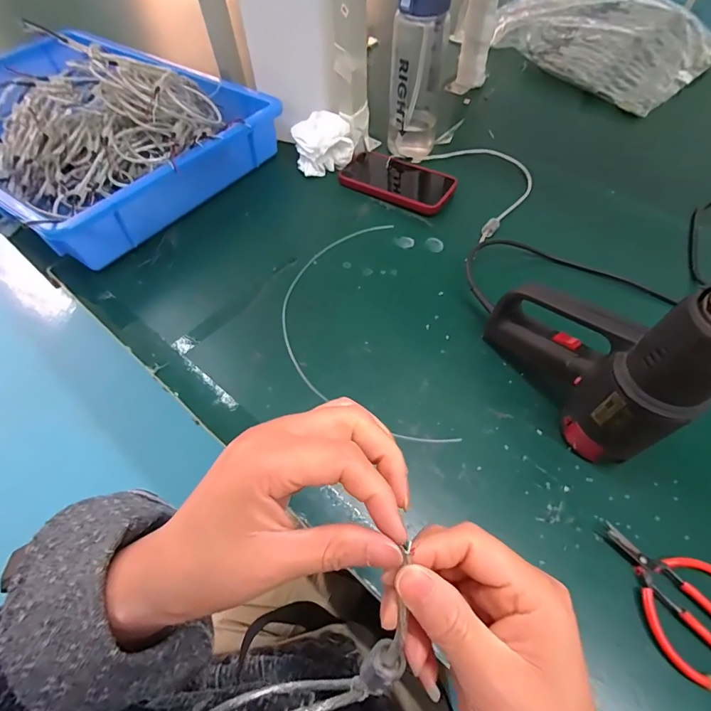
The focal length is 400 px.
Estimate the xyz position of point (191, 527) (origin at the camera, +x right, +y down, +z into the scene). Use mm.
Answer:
(-68, 71, 167)

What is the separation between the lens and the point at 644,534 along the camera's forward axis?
34.3 centimetres

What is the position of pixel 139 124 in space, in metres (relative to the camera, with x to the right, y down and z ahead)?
(-0.291, -0.311, 0.545)

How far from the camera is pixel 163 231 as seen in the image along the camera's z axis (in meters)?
0.545

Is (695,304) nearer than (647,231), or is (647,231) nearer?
(695,304)

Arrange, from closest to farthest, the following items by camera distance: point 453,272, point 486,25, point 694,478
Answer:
point 694,478 → point 453,272 → point 486,25

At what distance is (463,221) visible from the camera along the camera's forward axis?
1.838 feet

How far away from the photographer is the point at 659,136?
2.195 feet

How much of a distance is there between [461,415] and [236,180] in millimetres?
475

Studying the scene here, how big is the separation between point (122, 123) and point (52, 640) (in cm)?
61.1

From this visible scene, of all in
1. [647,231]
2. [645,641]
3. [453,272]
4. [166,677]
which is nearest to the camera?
[166,677]

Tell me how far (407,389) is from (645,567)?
24.5cm

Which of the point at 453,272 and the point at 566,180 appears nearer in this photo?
the point at 453,272

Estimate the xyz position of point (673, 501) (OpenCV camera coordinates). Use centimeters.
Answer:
(28.2, 13.0, 35.9)

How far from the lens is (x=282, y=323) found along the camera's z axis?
1.549 feet

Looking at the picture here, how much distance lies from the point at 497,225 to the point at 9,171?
0.670 metres

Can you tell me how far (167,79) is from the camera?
54.3cm

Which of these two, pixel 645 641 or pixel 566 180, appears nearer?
pixel 645 641

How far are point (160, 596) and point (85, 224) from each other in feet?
1.444

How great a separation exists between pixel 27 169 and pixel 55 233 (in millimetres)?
195

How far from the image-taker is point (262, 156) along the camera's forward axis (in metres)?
0.625

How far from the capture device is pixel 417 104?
61.9 cm

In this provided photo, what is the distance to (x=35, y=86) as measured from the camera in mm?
525
